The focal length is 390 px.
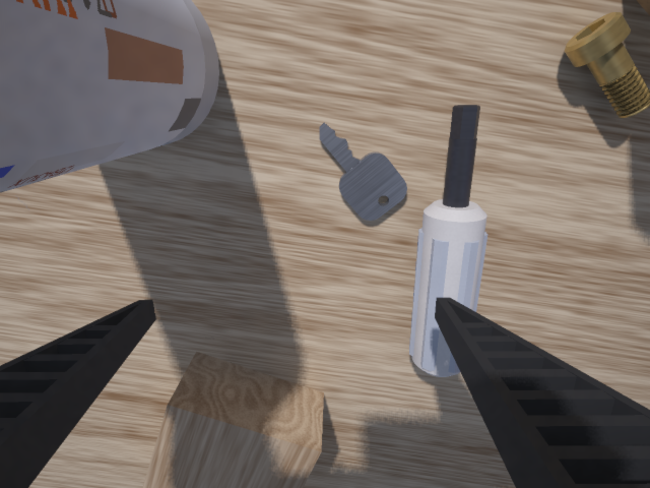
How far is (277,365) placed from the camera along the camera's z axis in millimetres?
173

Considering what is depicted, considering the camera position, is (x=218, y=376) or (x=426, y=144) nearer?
(x=426, y=144)

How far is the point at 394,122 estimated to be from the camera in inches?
5.29

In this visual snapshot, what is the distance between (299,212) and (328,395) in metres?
0.089

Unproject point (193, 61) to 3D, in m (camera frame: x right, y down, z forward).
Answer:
(-0.036, -0.050, 0.106)

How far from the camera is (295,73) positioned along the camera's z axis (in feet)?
0.425

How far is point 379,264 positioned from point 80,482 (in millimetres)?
197

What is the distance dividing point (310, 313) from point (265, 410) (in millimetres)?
42

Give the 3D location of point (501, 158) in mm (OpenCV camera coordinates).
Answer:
(63, -31, 138)

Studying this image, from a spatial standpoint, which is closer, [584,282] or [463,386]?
[584,282]

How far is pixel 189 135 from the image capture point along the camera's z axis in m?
0.138

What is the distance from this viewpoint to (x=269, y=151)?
0.139 meters

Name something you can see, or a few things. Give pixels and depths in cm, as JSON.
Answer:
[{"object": "key", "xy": [365, 177], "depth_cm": 13.8}, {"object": "screwdriver", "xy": [449, 248], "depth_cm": 12.8}, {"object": "bolt", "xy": [610, 63], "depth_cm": 11.5}, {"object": "block", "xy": [236, 430], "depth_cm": 14.5}]

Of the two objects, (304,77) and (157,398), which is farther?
(157,398)

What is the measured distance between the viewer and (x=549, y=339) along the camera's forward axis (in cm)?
16.4

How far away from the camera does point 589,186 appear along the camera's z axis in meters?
0.140

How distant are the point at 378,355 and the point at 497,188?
0.085 meters

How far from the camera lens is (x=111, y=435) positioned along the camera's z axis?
0.191 metres
